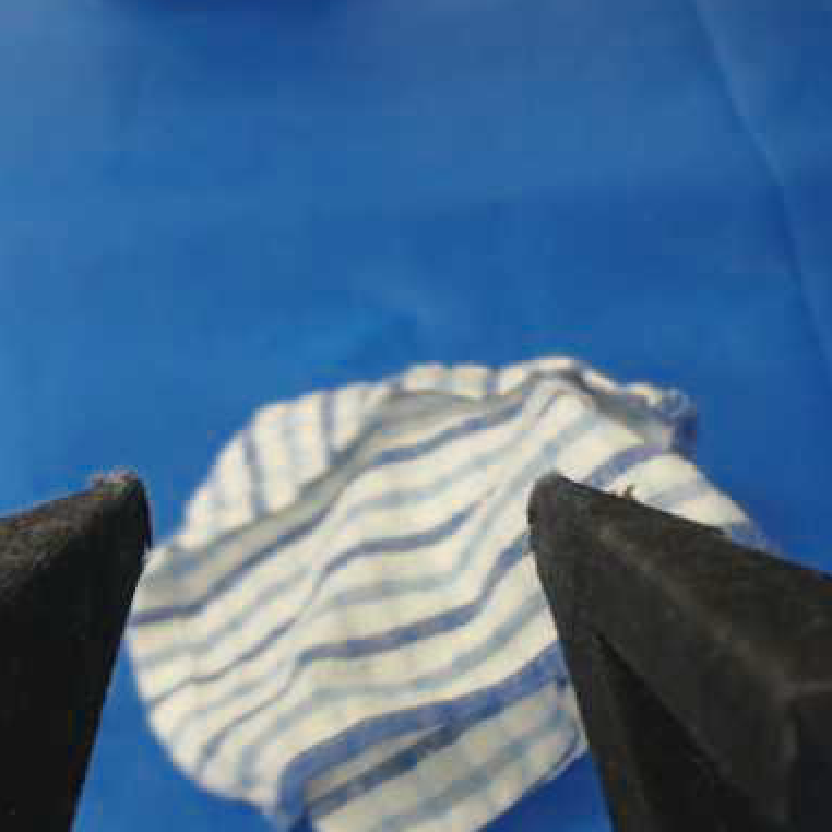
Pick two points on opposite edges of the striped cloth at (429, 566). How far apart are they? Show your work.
True span ≈ 14.6 cm
Opposite edges: (244, 798), (590, 366)
Span in pixels = √((590 - 244)² + (798 - 366)²) = 553 px
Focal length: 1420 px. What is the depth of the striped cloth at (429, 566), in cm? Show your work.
Distance from the camera = focal length × true span / span in pixels = 1420 × 14.6 / 553 = 37.5 cm
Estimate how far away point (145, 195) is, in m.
0.517
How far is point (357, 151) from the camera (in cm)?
52.9
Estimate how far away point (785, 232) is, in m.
0.500
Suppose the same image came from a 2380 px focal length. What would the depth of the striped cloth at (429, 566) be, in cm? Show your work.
Distance from the camera = focal length × true span / span in pixels = 2380 × 14.6 / 553 = 62.8 cm
